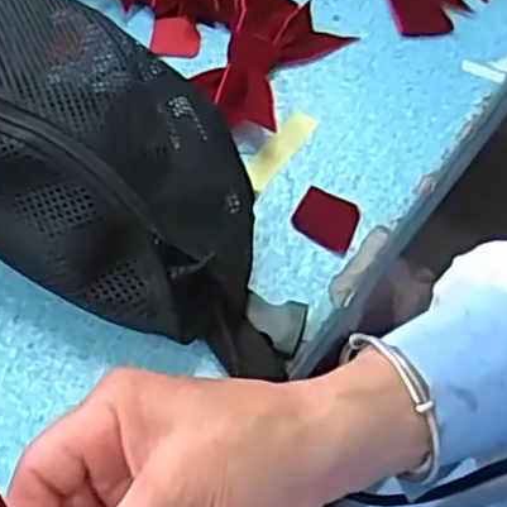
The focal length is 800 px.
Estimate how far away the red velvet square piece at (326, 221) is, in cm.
45.0
